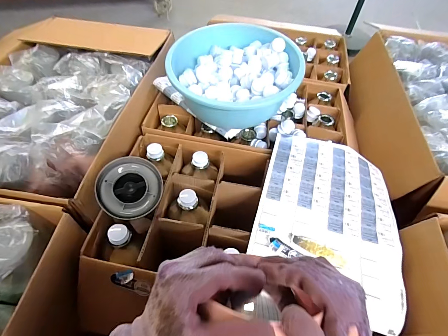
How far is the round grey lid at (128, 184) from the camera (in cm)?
59.8
